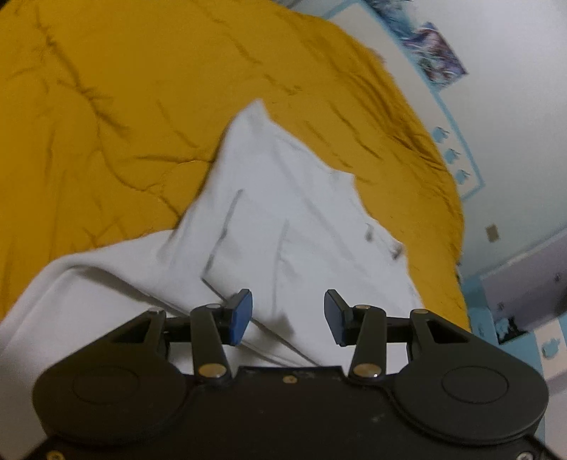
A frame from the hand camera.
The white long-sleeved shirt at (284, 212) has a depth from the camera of 9.7 inches.
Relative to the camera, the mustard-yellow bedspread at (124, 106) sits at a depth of 6.1 inches.
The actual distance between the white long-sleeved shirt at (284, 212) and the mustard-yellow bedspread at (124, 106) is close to 6.6 inches.
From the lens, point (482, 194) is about 62.6 inches away.
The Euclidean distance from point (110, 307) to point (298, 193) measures 8.5 inches.
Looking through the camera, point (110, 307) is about 4.1 inches away.
